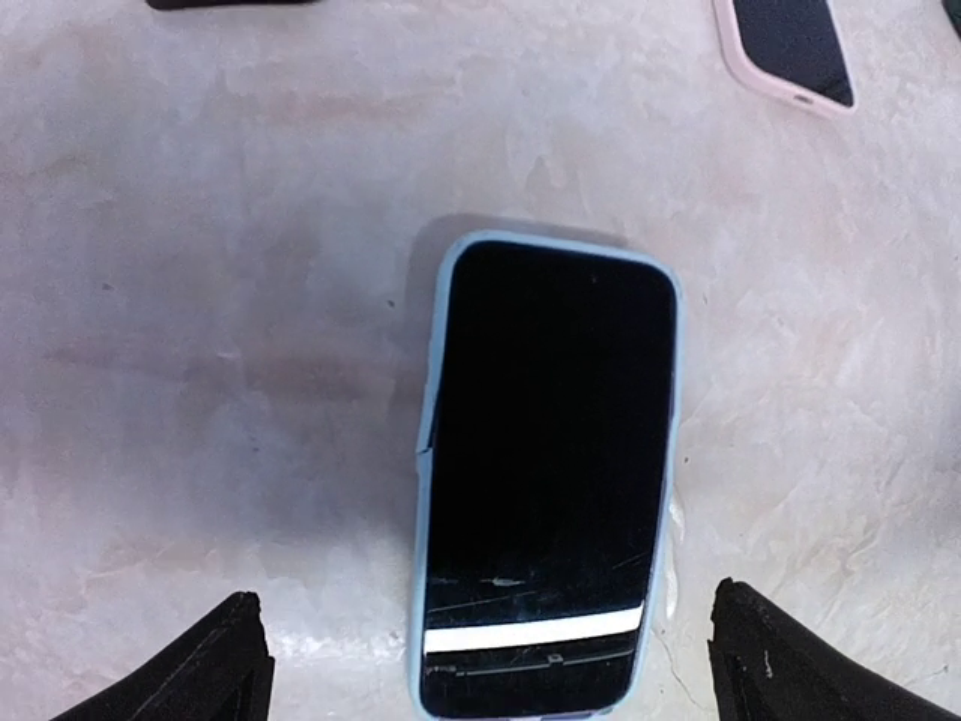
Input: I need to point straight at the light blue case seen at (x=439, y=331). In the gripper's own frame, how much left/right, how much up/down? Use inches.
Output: Go 0.5 inches to the left and 1.3 inches up.
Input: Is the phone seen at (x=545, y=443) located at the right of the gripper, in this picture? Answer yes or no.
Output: Yes.
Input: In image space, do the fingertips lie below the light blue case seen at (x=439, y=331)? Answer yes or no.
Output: Yes.
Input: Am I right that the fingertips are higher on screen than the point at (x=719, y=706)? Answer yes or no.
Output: Yes.
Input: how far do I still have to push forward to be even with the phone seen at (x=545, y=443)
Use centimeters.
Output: Close to 5.9 centimeters.
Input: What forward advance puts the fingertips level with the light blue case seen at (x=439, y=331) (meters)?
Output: Approximately 0.068 meters.
